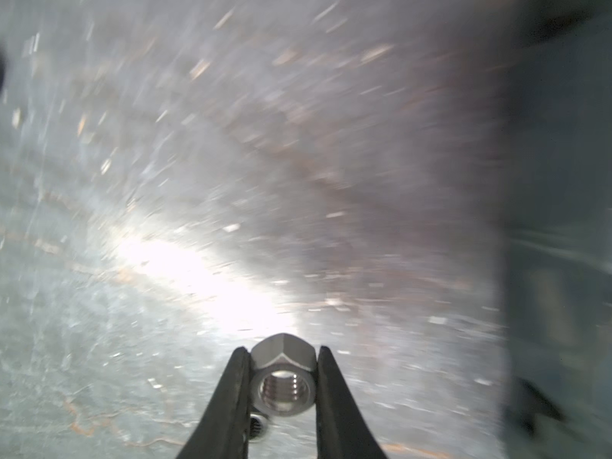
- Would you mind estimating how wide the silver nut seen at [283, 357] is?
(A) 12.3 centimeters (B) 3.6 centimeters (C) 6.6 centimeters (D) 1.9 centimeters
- (D) 1.9 centimeters
